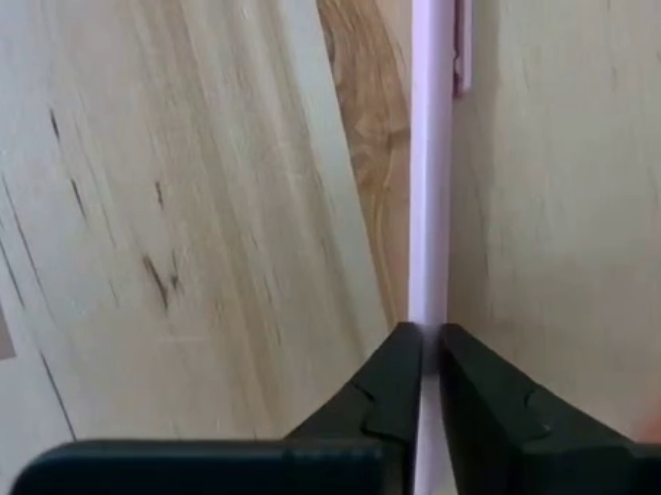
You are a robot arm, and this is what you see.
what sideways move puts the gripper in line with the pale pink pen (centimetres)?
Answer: 0.2 centimeters left
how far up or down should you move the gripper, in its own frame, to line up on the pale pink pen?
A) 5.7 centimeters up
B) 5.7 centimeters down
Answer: A
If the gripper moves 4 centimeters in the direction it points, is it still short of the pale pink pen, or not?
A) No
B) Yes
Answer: A
